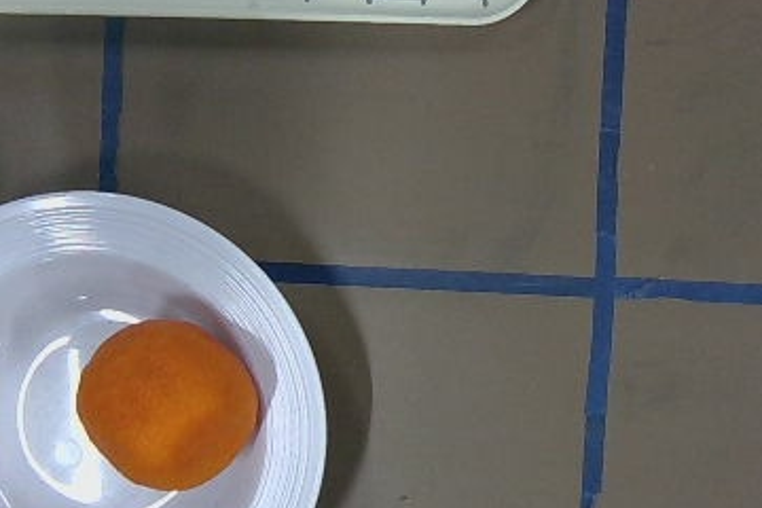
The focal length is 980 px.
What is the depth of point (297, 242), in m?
0.486
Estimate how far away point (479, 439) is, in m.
0.489
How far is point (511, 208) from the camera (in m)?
0.482
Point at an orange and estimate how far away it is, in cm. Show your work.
Position in the image: (168, 401)
Opposite edges: (105, 340), (228, 463)
Apparent size = √((228 - 105)² + (463 - 340)²) = 174 px
True size ≈ 7.7 cm
Depth = focal length · true size / apparent size = 980 · 7.7 / 174 = 43.4 cm
